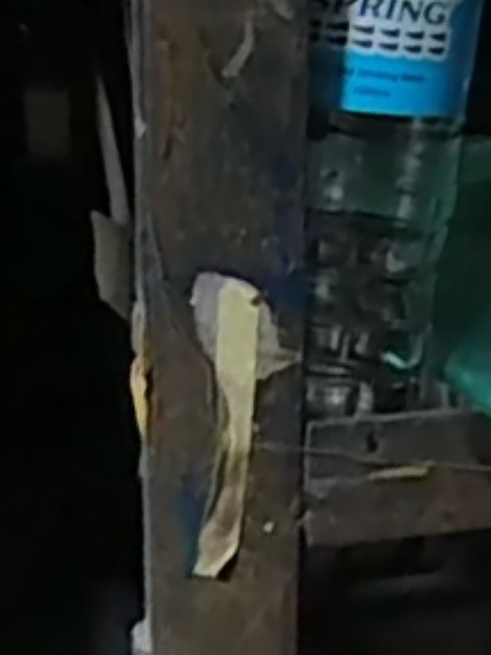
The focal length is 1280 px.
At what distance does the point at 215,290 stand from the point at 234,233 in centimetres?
1.8

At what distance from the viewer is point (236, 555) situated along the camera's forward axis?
410mm

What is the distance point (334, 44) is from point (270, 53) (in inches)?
1.09

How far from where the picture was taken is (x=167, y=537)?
0.407 meters

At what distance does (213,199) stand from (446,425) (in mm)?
109

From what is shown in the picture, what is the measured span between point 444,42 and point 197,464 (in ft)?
0.488

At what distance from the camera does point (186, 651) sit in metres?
0.423

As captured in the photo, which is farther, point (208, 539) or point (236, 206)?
point (208, 539)

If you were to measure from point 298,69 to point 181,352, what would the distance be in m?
0.089

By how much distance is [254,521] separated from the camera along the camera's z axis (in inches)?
16.13

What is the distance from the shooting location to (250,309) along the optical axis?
380mm

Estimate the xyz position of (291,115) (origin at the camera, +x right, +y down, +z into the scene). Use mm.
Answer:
(13, -60, 358)

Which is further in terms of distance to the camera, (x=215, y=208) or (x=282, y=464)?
(x=282, y=464)

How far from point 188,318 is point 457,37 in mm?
117

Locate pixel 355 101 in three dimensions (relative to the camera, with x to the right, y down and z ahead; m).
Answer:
(0.032, -0.067, 0.376)

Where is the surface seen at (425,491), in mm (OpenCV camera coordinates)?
(59, 53, 416)

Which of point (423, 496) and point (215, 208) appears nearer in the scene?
point (215, 208)

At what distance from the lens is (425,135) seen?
388mm

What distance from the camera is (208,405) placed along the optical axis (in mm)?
390

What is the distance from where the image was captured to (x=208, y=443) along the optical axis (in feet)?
1.297

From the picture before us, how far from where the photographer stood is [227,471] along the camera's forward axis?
0.400 meters
